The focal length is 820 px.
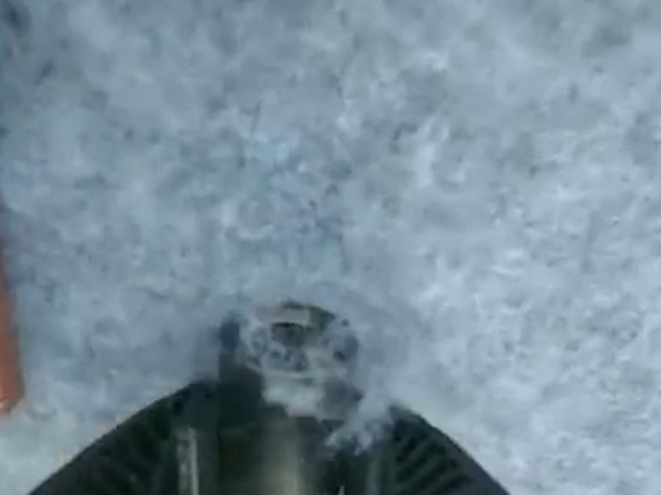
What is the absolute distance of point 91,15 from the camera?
0.094 metres

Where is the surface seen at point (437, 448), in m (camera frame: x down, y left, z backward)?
(0.026, -0.014, -0.107)

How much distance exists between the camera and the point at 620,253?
0.360 feet

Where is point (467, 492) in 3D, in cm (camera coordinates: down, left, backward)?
(2.9, -1.6, -9.8)

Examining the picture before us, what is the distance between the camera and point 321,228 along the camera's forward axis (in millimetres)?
107

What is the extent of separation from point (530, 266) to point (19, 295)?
0.069 metres

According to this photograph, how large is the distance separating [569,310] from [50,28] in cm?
7.6

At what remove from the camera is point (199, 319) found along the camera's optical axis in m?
0.113

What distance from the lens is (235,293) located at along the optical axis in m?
0.112

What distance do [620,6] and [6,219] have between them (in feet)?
0.260

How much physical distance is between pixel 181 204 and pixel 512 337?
49mm

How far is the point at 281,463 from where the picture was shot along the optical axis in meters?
0.107

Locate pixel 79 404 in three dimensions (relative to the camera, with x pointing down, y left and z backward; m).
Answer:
(0.023, 0.037, -0.120)

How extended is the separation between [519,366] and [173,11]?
0.067 m

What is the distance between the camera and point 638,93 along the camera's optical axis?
9.9 centimetres

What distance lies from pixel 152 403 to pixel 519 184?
0.059m

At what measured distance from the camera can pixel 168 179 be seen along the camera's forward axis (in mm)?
104

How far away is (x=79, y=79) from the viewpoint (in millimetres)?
98
